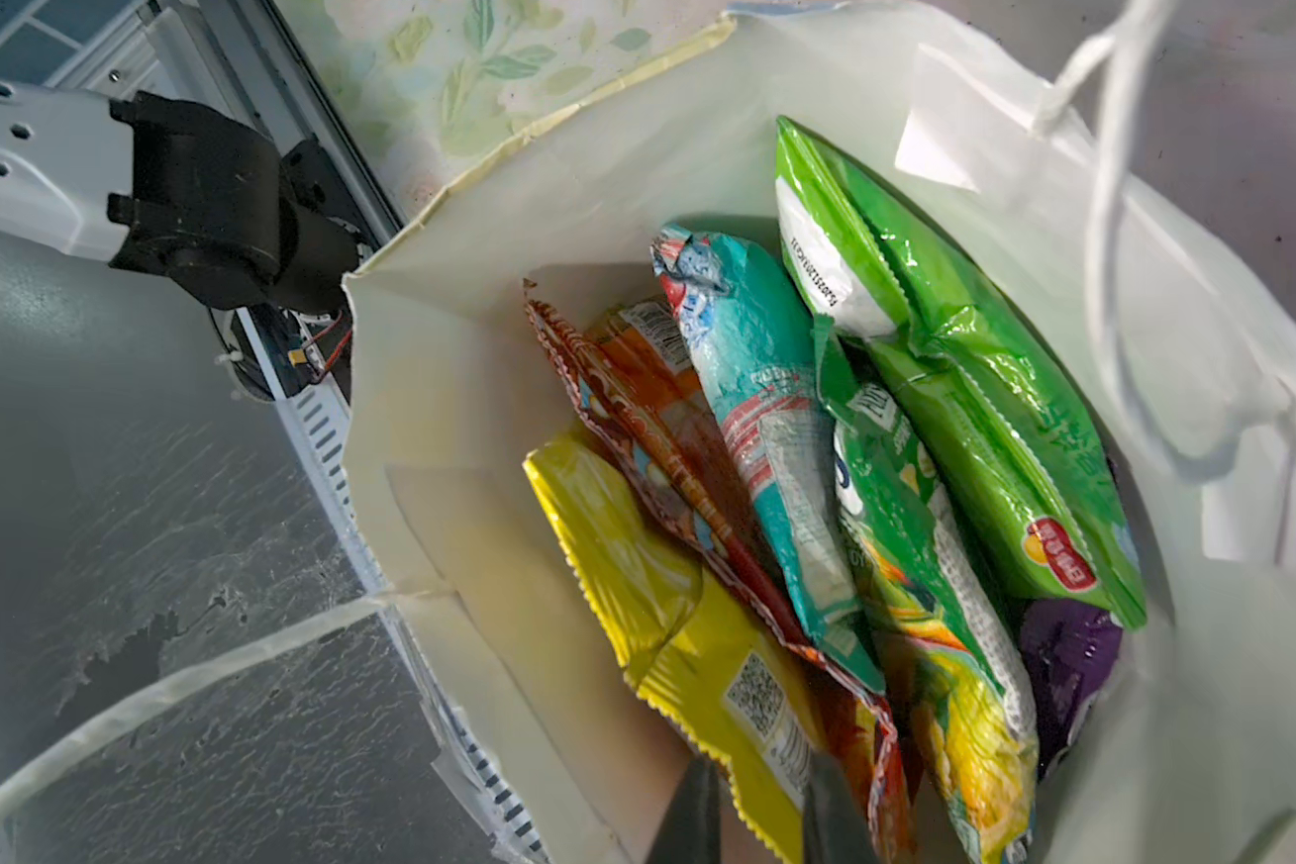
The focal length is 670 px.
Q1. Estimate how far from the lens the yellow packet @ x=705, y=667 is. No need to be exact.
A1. approx. 16 cm

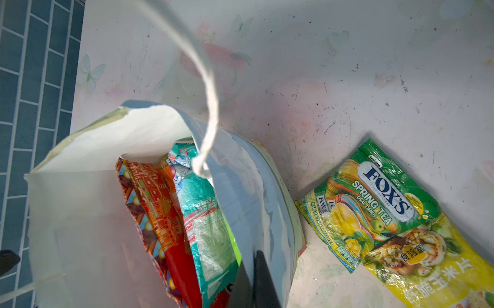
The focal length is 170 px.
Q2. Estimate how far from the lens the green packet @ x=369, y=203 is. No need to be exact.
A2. approx. 26 cm

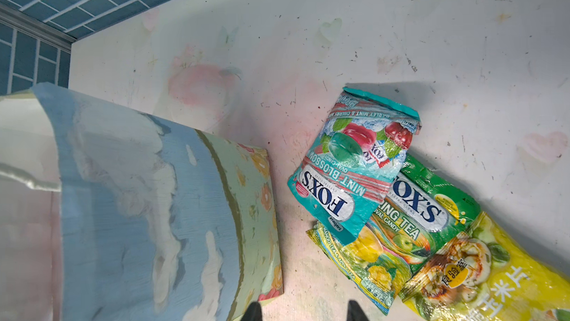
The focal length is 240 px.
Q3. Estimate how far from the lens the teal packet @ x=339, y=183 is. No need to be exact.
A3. approx. 29 cm

